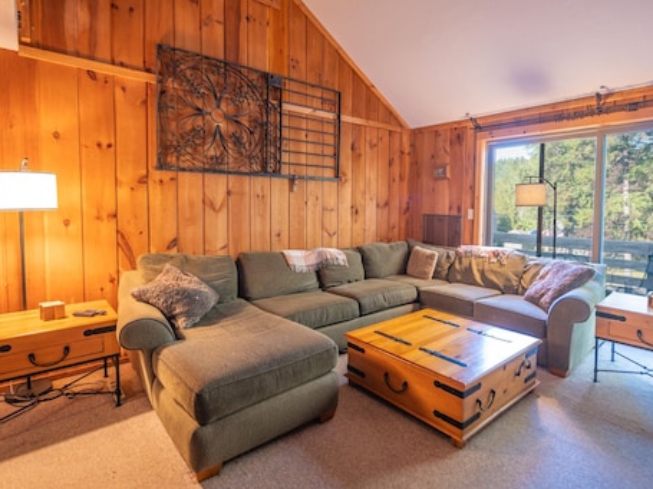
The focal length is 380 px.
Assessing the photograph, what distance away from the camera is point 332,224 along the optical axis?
419 cm

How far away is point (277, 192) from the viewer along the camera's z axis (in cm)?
371

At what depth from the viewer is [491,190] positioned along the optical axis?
4.22 m

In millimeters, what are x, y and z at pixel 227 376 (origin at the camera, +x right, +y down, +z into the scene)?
(-442, 597, 1805)

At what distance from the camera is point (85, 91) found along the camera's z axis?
2721mm

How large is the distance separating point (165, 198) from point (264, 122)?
3.64 feet

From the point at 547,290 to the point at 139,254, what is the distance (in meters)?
3.28

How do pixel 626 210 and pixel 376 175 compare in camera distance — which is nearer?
pixel 626 210

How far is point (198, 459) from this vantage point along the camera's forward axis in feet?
5.78

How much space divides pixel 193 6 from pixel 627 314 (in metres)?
3.98

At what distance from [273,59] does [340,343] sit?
2.68 m

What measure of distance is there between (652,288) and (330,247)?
3061 mm

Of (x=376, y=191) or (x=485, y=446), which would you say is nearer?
(x=485, y=446)

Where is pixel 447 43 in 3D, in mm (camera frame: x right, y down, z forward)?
(1134, -1883, 3311)

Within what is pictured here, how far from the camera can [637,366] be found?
2.82 m

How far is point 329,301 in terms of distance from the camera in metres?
3.14

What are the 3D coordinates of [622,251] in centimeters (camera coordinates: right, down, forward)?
(277, 6, 328)

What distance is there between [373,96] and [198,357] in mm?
3586

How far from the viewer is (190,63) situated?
3.06 meters

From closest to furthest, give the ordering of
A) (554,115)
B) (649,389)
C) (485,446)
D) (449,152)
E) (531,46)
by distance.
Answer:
1. (485,446)
2. (649,389)
3. (531,46)
4. (554,115)
5. (449,152)

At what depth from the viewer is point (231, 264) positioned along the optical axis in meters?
3.16

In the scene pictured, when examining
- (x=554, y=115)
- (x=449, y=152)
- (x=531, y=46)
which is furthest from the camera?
(x=449, y=152)

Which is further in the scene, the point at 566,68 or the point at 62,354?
the point at 566,68
